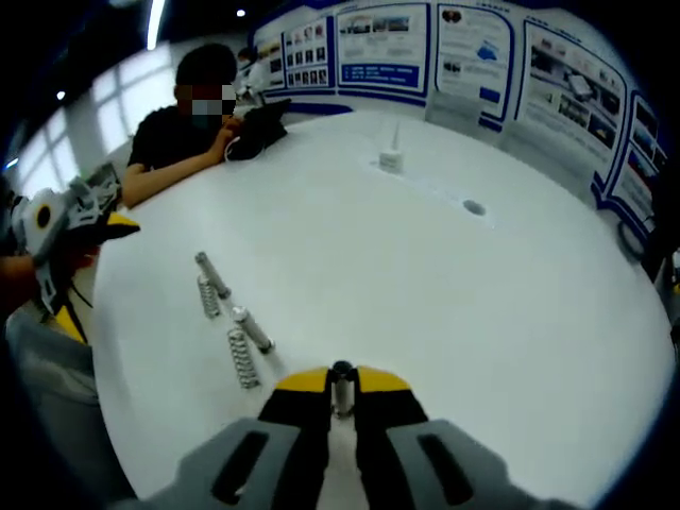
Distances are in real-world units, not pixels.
Any idea how far point x=478, y=373 is from point x=346, y=86?
Just about 2860mm.
For this image, is point x=291, y=201 less than 780mm away from the camera? True or false?
true
What is the distance between the camera and point x=346, y=86?
I'd estimate 2027mm.
Let me know the depth of point x=326, y=125.
About 650mm from the camera.
